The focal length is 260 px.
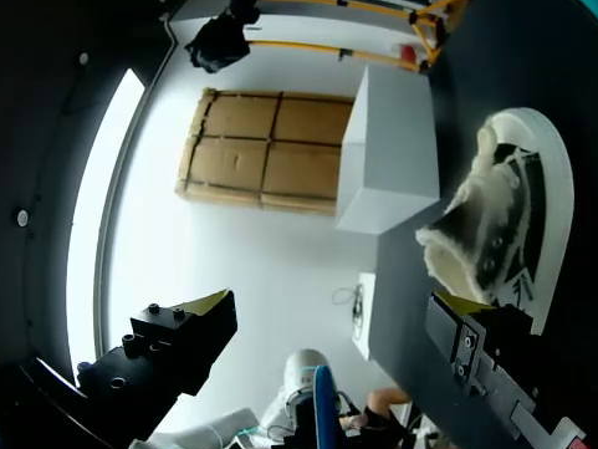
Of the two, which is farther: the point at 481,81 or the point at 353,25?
the point at 353,25

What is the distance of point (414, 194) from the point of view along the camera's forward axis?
0.405m

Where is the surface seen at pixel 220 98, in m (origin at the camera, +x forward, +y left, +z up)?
(1.674, 0.585, 0.875)

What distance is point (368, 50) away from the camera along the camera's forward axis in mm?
1854

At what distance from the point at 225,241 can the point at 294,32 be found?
1752 millimetres

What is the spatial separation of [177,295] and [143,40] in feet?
7.763

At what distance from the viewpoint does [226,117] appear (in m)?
1.641

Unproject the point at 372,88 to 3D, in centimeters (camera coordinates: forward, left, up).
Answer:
(44.8, -13.7, 26.2)

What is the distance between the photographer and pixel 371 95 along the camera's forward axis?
17.48 inches

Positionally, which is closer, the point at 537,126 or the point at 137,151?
the point at 537,126

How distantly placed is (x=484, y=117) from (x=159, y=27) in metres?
2.847

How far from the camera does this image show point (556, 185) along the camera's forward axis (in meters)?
0.128

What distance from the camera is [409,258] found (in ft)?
1.694

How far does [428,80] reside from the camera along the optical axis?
454 mm

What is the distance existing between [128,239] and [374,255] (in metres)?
1.752

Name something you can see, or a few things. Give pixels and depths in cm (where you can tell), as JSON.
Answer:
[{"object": "shoe", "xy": [519, 207], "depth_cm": 15.0}, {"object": "insole", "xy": [323, 430]}]

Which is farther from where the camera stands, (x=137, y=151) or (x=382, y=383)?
(x=137, y=151)

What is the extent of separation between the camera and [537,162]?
0.139 m
